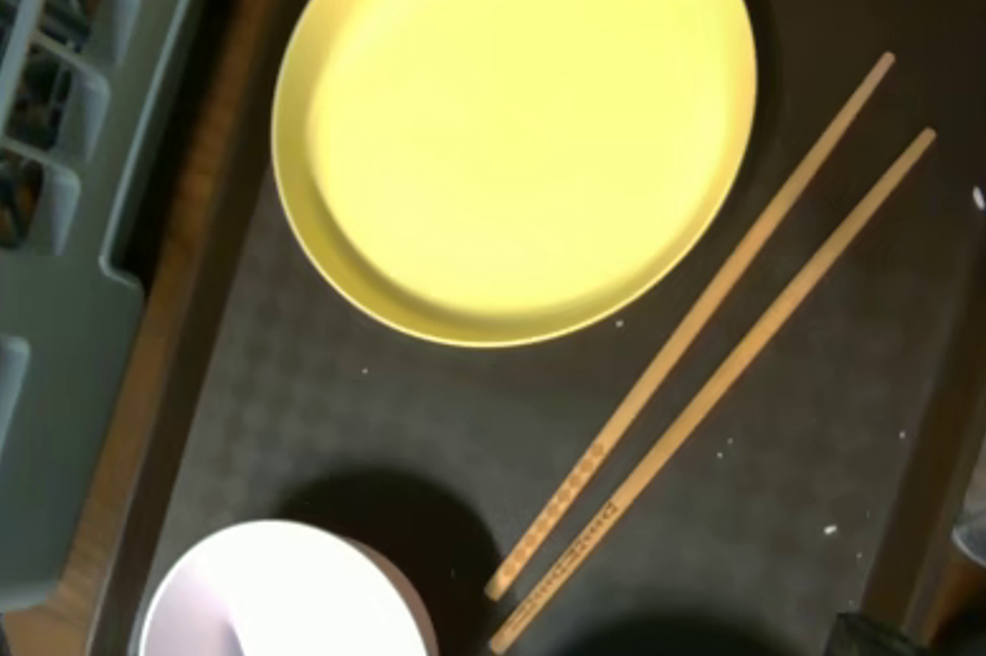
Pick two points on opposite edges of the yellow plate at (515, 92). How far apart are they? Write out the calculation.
True size ≈ 18.3 cm
Opposite edges: (275, 139), (746, 139)
Size in the image = 746 − 275 = 471 px
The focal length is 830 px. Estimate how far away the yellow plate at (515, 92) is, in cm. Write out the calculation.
Depth = focal length × true size ÷ size in the image = 830 × 18.3 ÷ 471 = 32.2 cm
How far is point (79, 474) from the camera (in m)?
0.381
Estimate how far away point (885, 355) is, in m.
0.280
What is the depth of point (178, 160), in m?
0.378
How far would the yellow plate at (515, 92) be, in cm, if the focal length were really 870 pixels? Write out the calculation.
Depth = focal length × true size ÷ size in the image = 870 × 18.3 ÷ 471 = 33.8 cm
